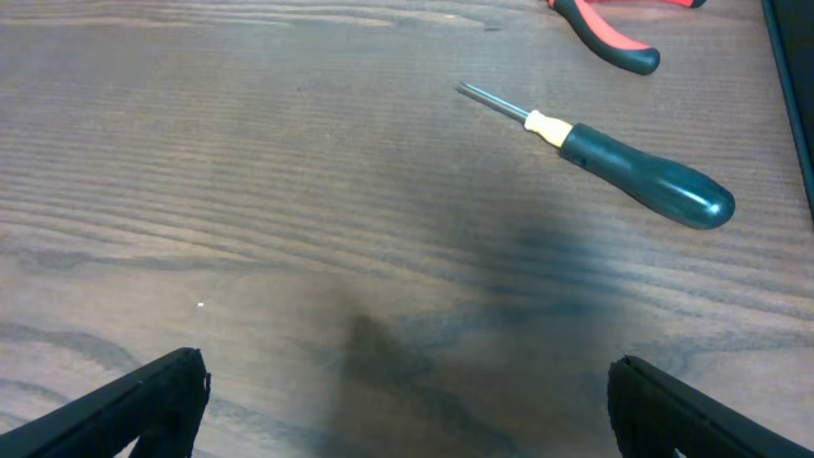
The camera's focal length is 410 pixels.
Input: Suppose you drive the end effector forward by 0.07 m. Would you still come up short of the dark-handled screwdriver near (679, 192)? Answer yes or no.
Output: yes
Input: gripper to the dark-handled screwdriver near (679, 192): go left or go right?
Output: right
